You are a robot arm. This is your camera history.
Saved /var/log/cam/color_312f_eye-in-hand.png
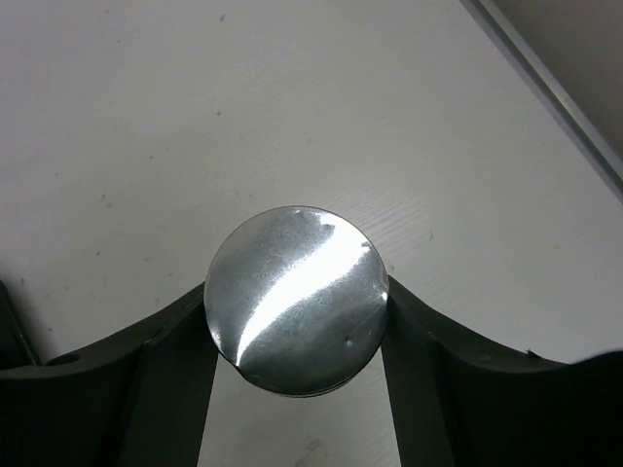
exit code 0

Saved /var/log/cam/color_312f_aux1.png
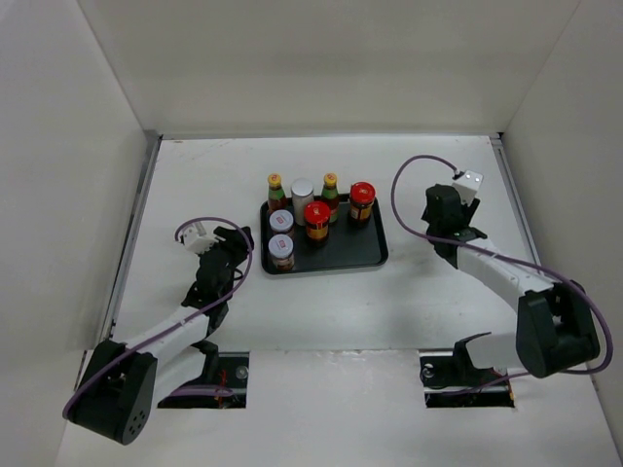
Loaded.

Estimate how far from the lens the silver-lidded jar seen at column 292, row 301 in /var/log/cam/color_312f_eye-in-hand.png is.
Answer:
The depth is 11.0 cm.
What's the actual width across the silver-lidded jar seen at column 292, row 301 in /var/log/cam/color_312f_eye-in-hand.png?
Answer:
About 5.6 cm, judging by the image.
